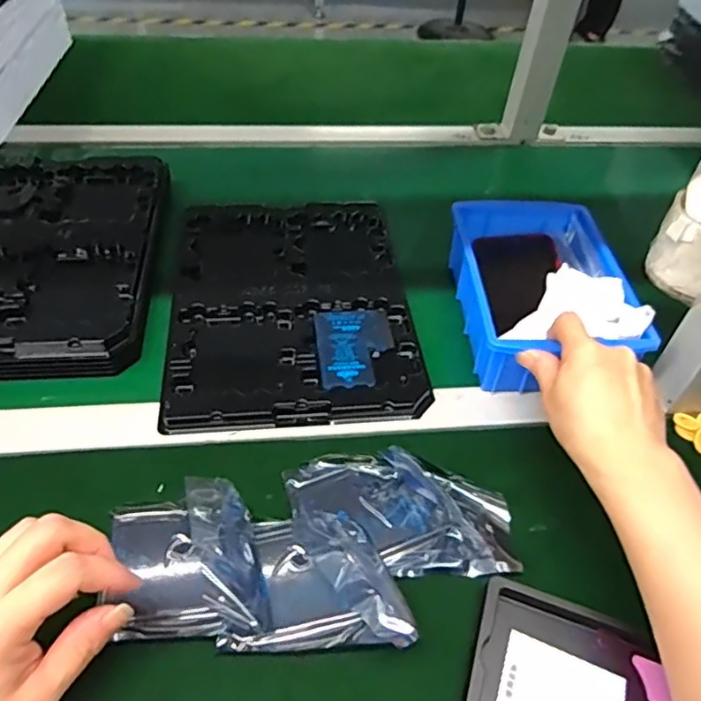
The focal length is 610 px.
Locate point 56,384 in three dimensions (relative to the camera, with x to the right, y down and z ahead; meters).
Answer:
(-0.240, 0.028, 0.494)

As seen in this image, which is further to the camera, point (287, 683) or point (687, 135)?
point (687, 135)

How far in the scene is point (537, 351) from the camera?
452mm

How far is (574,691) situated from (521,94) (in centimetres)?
68.8

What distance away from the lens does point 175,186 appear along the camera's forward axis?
71.6 cm

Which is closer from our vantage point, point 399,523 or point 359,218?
point 399,523

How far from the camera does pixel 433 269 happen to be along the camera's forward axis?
24.38 inches

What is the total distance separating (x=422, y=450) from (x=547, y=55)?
1.818 feet

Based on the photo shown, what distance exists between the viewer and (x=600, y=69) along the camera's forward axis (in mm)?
1033

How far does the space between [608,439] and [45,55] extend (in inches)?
34.96

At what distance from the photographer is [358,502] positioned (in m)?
0.417

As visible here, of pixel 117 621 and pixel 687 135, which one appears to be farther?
pixel 687 135

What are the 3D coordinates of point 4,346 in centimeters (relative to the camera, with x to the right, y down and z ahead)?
(-27.7, -0.3, 48.7)

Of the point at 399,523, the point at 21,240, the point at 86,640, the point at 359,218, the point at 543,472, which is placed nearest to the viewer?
the point at 86,640

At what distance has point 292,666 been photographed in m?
0.352

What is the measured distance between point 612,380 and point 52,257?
0.481m

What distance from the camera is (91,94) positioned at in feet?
2.720

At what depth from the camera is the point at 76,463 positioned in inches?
17.44

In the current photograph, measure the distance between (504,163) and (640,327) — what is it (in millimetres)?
418

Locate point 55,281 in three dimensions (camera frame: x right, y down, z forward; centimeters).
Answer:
(-26.3, -6.2, 54.0)

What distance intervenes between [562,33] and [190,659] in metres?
0.758

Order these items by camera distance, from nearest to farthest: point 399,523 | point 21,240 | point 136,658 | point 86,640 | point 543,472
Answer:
point 86,640, point 136,658, point 399,523, point 543,472, point 21,240

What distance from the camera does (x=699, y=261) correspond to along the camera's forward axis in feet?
1.475
